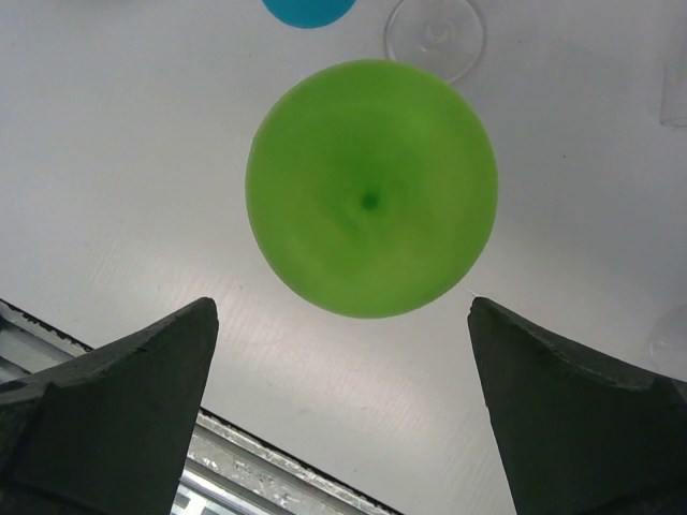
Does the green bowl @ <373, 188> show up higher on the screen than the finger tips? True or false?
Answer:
true
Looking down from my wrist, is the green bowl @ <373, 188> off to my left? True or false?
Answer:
false
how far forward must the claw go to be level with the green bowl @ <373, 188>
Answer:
2.6 centimetres
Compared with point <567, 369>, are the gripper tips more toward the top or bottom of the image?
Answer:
top
